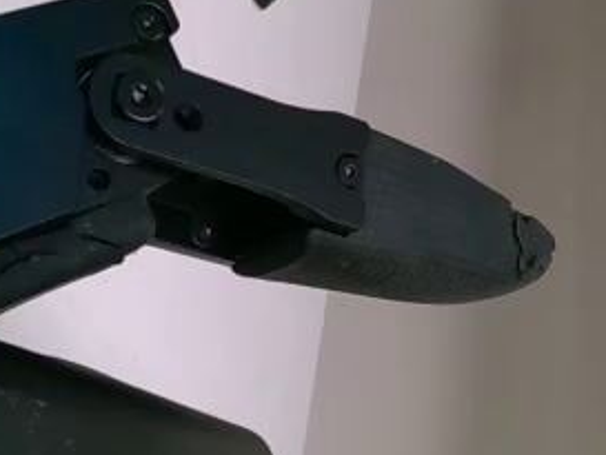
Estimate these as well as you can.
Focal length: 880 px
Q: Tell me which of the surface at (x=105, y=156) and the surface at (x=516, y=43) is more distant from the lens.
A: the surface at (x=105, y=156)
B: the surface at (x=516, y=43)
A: B: the surface at (x=516, y=43)
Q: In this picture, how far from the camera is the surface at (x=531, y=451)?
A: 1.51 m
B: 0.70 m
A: B: 0.70 m
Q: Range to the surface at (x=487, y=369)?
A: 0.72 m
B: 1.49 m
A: A: 0.72 m
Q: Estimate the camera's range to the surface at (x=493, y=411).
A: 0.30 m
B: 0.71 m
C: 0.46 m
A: B: 0.71 m
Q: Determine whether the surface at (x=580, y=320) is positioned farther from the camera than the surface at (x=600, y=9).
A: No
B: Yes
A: A: No
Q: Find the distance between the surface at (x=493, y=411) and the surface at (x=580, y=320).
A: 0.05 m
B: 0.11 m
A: B: 0.11 m
